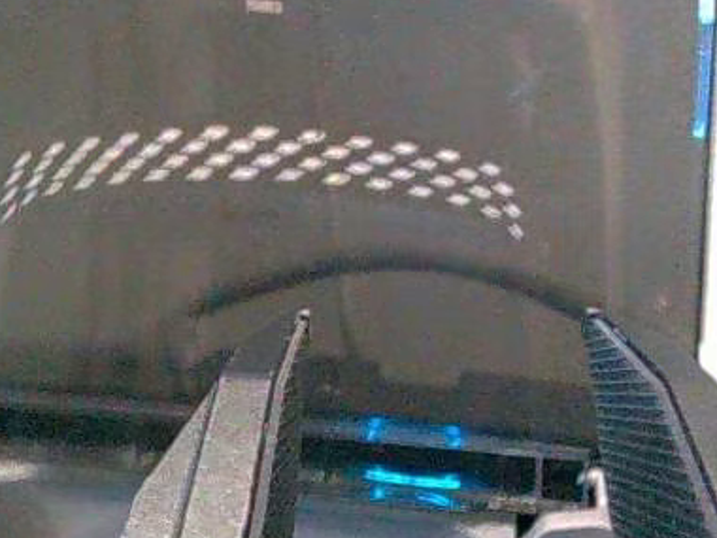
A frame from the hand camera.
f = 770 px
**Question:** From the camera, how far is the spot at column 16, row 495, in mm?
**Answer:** 385

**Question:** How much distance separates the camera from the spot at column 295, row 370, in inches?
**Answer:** 3.9

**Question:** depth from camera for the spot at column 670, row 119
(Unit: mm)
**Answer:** 324

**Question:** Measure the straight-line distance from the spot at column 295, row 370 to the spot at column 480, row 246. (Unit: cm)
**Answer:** 25.5

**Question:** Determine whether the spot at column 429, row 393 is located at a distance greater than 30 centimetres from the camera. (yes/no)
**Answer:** yes

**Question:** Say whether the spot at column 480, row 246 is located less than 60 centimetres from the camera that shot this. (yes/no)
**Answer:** yes

